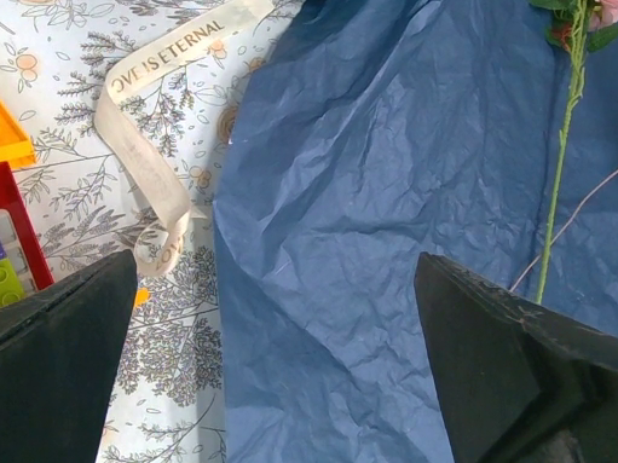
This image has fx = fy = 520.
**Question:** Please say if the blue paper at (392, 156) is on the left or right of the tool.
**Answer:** Right.

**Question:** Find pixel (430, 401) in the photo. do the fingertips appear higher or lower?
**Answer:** Higher.

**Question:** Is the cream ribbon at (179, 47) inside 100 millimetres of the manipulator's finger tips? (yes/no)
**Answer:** No.

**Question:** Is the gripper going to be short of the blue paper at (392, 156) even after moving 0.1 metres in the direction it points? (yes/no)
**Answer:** Yes.

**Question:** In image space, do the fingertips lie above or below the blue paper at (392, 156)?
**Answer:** Below.

